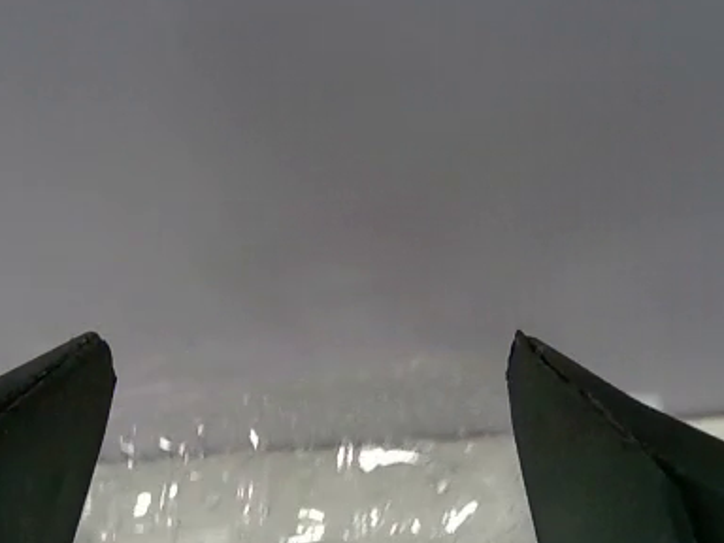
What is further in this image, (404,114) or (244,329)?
(244,329)

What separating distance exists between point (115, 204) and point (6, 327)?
0.247 feet

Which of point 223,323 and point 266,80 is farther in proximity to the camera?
point 223,323

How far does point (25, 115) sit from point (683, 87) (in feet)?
0.39

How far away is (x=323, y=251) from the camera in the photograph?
0.16 metres

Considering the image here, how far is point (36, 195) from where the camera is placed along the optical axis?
0.16 m

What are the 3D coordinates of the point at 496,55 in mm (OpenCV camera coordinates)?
(21, -34, 118)

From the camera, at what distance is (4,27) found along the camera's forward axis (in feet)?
0.41

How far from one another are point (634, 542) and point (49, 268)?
0.487 feet

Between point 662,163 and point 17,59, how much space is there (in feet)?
0.38

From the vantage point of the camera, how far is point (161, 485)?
0.779 feet

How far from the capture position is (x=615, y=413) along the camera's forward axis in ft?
0.34

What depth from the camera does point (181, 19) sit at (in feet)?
0.40

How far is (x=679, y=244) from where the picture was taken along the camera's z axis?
0.478 feet

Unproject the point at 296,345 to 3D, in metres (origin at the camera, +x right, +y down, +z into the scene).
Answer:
(-0.017, 0.019, 0.194)

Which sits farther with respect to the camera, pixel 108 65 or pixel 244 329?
pixel 244 329

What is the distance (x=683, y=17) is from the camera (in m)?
0.11
